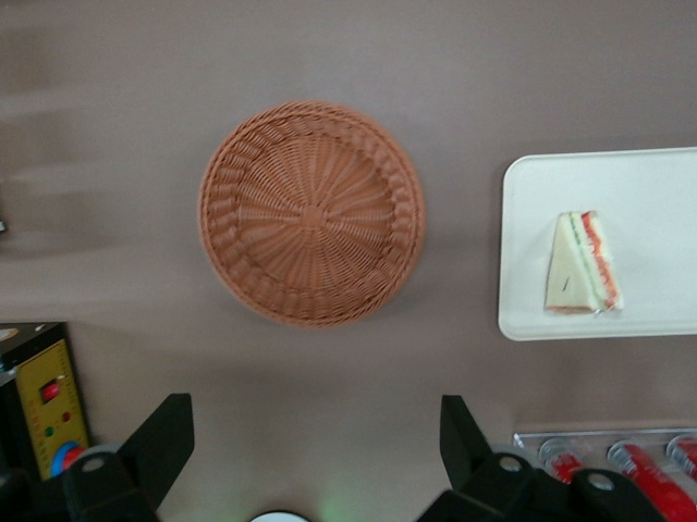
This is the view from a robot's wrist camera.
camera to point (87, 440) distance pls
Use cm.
69.1 cm
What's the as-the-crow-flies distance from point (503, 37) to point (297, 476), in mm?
727 mm
